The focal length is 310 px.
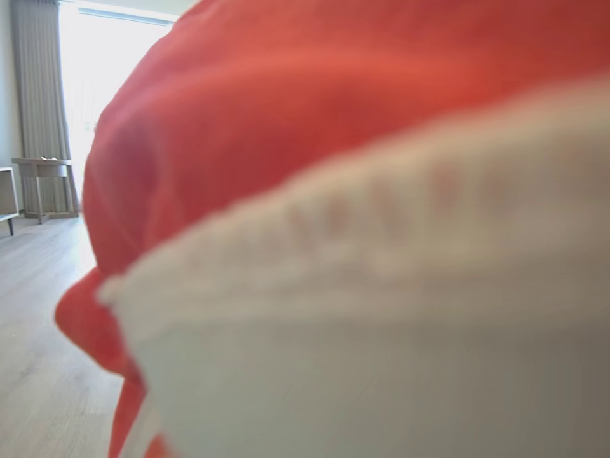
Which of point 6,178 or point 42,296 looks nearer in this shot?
point 42,296

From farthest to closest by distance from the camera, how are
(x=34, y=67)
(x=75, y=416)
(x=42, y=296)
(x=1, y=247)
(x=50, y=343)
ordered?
(x=34, y=67), (x=1, y=247), (x=42, y=296), (x=50, y=343), (x=75, y=416)

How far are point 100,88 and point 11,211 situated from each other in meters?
1.570

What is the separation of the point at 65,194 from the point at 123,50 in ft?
5.035

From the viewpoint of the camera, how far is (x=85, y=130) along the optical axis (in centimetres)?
304.7

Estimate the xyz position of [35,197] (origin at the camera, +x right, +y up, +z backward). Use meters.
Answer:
(-2.314, 0.270, -2.583)

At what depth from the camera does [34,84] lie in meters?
2.771

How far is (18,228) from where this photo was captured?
93.21 inches

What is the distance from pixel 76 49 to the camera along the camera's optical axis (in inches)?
113.12

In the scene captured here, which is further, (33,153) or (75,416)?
(33,153)

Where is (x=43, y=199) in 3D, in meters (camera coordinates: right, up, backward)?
(-2.337, 0.264, -2.699)

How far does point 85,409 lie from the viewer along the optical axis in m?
0.765

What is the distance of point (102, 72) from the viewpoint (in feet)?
9.848

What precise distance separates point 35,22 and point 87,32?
1.395 ft

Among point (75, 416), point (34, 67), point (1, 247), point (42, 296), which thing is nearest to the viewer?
point (75, 416)

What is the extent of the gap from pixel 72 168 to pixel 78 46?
1.192 metres

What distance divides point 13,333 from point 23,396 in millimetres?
396

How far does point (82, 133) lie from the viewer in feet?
9.993

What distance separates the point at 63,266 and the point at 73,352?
932mm

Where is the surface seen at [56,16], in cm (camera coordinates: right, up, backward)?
(-229.4, 196.4, -273.5)

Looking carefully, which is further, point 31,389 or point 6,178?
point 6,178

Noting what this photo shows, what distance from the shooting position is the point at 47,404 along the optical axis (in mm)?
767

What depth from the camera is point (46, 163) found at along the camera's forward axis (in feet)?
8.504
